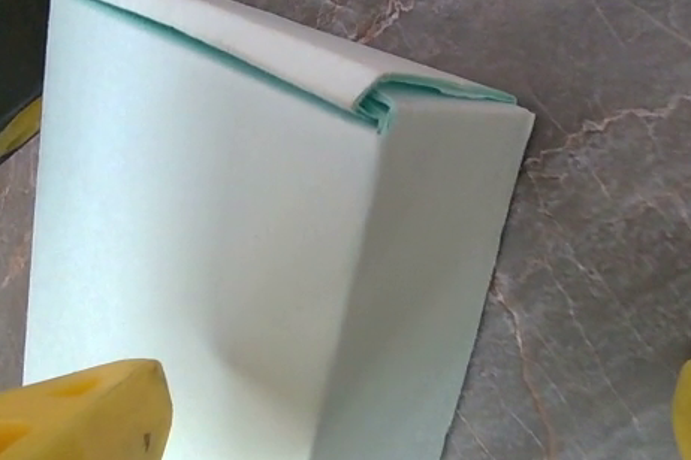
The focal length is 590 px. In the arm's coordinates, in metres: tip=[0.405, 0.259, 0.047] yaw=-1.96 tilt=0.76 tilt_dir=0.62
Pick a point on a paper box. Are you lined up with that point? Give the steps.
Paper box: at (220, 293)
Spot straight below the gripper: (508, 339)
Gap right in the picture ~ -0.030 m
Gap up in the picture ~ 0.013 m
Picture right, in the arm's axes = (cos(yaw), sin(yaw)) = (cos(-1.96), sin(-1.96)) = (-0.379, -0.925)
Picture up, in the arm's axes = (-sin(yaw), cos(yaw)) = (0.925, -0.379)
Move = gap right * picture right + gap up * picture up = -0.030 * (-0.379, -0.925) + 0.013 * (0.925, -0.379) = (0.023, 0.023) m
New position = tip + move = (0.405, 0.259) + (0.023, 0.023) = (0.428, 0.282) m
Distance to move = sqrt(0.023**2 + 0.023**2) = 0.033 m
Lined up (within 0.02 m)? 0.033 >= 0.02, so no
